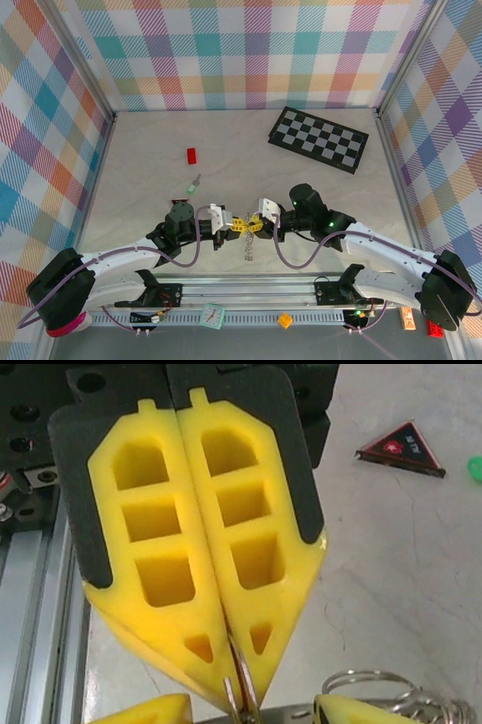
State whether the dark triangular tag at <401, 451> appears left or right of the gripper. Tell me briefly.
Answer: My answer: right.
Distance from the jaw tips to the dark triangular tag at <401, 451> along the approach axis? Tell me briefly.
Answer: Something like 11.9 inches.
